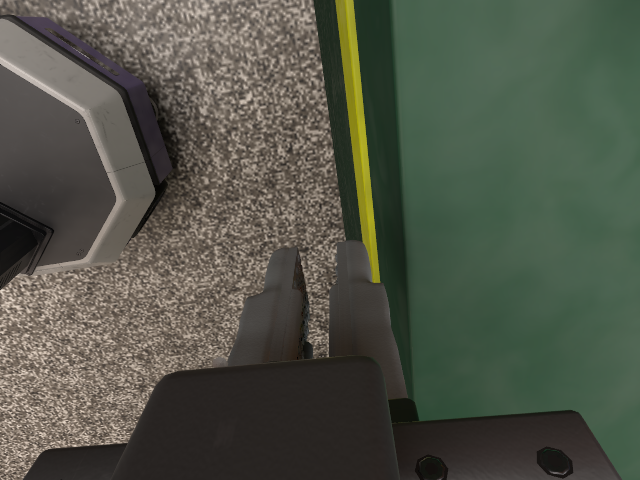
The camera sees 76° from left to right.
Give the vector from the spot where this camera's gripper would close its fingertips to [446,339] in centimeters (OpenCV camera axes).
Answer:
(5.2, 2.8, 1.4)

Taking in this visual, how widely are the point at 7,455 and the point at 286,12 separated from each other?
1.77m

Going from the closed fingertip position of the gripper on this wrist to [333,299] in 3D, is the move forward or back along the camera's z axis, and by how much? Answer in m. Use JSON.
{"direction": "back", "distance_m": 0.037}

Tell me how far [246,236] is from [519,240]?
101.2cm

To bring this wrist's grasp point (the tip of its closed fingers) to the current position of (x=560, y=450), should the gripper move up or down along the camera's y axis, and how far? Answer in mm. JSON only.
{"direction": "down", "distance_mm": 18}

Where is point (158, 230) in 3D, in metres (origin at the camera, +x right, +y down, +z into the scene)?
(-0.436, -0.026, 1.103)

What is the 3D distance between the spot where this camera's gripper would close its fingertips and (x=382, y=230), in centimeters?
5.7

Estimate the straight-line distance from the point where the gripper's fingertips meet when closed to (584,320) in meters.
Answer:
0.11

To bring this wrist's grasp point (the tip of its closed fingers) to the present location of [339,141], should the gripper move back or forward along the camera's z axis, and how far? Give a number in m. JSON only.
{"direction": "forward", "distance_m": 0.442}

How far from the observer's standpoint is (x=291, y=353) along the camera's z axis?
10.4 cm

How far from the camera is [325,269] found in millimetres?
1187

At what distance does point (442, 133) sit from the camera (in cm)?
13.1

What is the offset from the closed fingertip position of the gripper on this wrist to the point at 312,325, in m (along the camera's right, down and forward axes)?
(-0.024, 0.255, 1.123)

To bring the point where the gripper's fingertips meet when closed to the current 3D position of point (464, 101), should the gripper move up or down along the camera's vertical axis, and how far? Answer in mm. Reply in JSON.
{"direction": "up", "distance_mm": 56}

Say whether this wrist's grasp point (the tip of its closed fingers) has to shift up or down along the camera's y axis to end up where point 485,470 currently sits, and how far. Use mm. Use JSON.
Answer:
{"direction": "down", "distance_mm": 20}

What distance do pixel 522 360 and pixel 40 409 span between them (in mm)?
1678

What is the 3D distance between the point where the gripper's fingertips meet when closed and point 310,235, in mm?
976

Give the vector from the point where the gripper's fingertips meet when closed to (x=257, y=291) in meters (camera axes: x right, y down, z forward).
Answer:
(-0.186, 0.139, 1.053)

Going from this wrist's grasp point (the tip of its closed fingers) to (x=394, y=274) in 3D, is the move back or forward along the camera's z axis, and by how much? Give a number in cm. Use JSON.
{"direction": "forward", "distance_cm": 2.7}

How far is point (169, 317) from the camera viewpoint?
1.24 m
